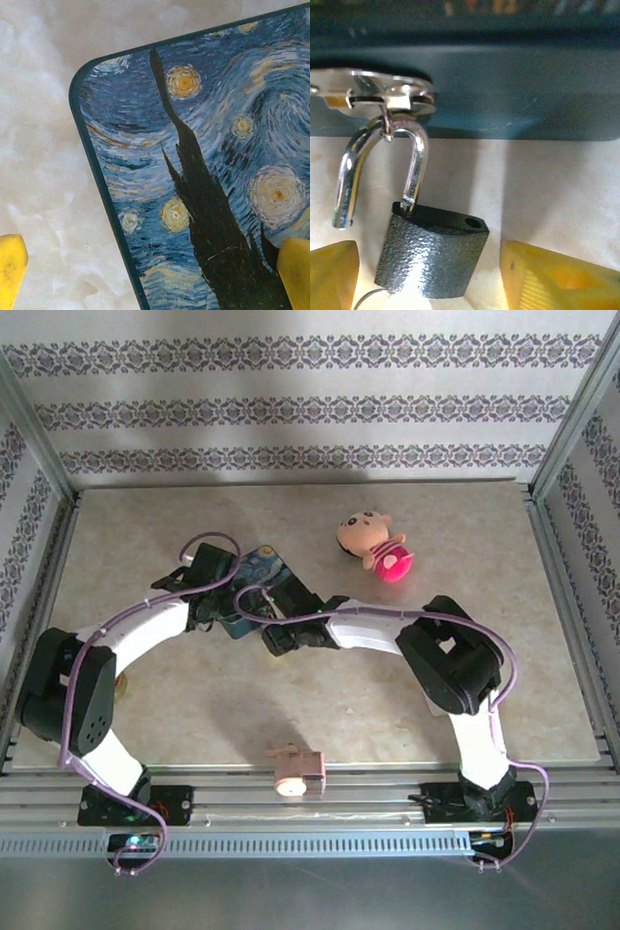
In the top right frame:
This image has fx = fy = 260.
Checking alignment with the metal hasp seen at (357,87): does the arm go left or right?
left

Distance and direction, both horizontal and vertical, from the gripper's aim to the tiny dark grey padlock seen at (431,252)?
0.0 centimeters right / 1.4 centimeters up

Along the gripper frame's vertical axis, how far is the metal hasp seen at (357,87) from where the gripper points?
6.3 centimeters up

